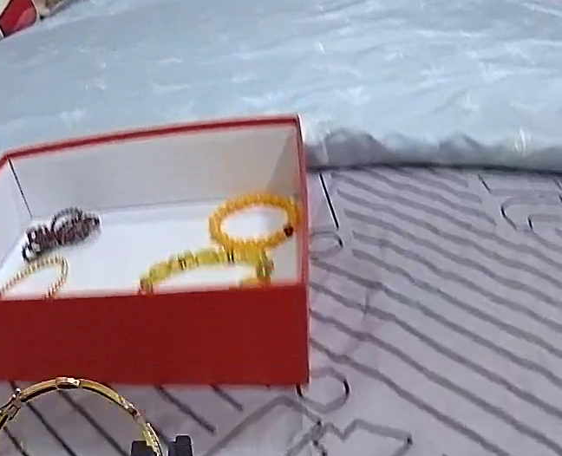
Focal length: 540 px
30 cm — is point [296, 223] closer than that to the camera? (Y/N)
N
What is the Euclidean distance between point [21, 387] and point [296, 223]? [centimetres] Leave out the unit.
20.6
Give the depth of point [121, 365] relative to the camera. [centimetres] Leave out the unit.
25.1
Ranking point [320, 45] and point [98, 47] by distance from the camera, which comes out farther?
point [98, 47]
